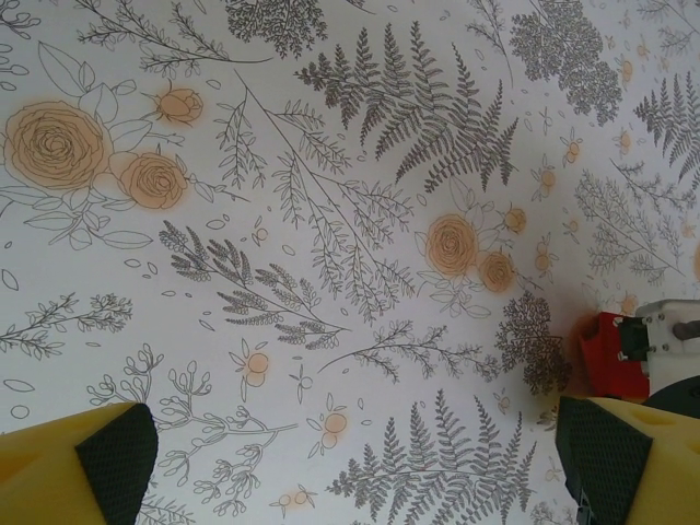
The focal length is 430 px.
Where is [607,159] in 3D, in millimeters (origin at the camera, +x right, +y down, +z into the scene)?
(201, -83, 335)

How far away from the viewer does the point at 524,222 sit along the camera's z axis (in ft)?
0.983

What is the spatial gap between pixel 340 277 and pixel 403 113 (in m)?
0.107

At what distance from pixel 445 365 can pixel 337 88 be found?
0.595 ft

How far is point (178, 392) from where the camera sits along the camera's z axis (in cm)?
20.8

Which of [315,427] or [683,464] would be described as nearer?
[683,464]

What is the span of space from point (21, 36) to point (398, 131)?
7.37 inches

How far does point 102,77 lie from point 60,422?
17.3 cm

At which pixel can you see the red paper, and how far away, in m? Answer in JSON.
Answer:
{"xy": [607, 354], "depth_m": 0.294}

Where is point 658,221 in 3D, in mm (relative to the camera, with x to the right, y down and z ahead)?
(262, -36, 363)

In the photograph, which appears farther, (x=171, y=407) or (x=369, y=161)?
(x=369, y=161)

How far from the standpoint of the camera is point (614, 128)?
339 mm

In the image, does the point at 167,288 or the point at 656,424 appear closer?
the point at 656,424

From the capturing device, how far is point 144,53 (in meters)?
0.201

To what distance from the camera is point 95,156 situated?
193 millimetres

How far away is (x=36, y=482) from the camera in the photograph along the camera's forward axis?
0.203 ft

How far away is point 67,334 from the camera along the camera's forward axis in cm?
18.9

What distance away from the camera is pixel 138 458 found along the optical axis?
8.8 centimetres
